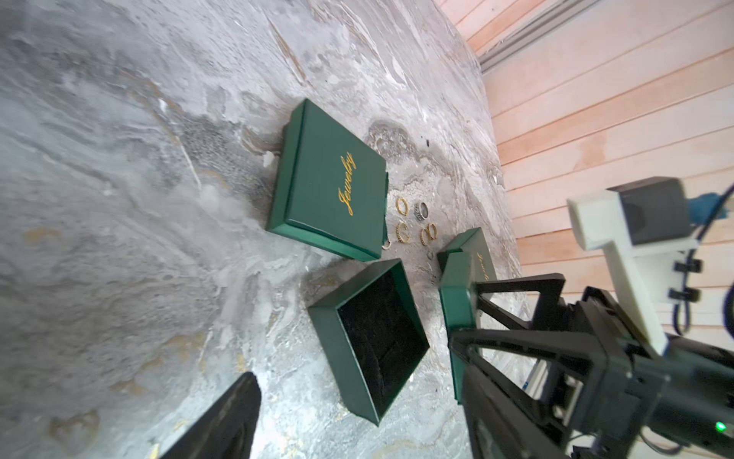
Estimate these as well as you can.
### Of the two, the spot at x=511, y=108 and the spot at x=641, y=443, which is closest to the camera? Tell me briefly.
That's the spot at x=641, y=443.

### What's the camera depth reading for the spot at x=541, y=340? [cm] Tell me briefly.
14.8 cm.

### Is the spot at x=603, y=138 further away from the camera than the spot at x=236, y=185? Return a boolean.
true

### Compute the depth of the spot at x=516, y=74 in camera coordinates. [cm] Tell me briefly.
The camera is 63.8 cm from the spot at x=516, y=74.

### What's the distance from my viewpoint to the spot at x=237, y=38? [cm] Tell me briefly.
18.0 cm from the camera.

